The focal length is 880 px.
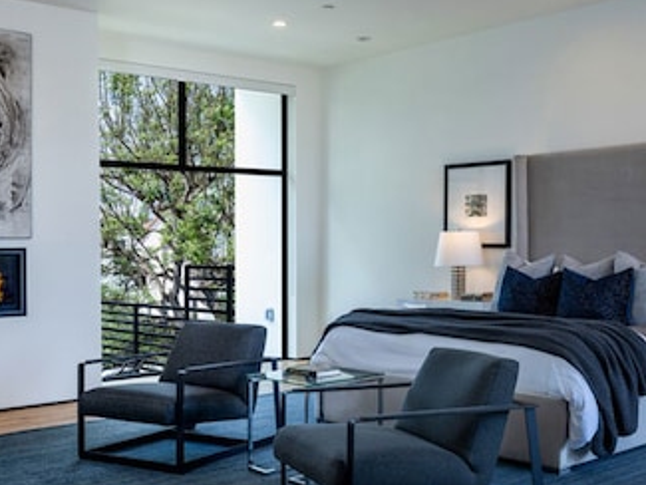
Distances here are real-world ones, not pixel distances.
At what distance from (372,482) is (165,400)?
1.67 meters

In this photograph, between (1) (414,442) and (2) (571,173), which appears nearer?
(1) (414,442)

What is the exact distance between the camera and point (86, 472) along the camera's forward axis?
4539mm

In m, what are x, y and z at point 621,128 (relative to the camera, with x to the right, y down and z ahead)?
(2.22, -0.85, 6.45)

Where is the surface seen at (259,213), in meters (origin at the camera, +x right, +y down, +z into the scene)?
(-0.63, -0.29, 8.95)

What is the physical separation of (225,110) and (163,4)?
6.41ft

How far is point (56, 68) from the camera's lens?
6733mm

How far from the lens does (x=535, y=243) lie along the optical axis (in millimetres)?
6941

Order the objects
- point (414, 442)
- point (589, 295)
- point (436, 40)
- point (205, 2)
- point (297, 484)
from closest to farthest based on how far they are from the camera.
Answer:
point (414, 442) < point (297, 484) < point (589, 295) < point (205, 2) < point (436, 40)

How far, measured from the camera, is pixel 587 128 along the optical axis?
21.9 feet

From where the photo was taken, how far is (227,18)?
278 inches

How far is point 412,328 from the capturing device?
5171mm

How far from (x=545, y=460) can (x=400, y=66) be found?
4808 mm

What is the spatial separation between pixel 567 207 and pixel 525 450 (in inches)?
111

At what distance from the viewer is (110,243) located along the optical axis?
7971 mm

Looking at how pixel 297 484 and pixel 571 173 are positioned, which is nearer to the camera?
pixel 297 484

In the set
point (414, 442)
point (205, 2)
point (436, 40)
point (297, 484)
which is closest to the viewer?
point (414, 442)

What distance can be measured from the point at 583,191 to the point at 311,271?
128 inches

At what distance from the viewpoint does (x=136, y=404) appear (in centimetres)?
460

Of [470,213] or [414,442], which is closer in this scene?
[414,442]

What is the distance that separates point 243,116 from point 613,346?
5.14 meters

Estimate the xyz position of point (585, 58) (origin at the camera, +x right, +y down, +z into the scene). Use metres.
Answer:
(2.01, -1.41, 6.68)

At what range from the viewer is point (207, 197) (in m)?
8.49
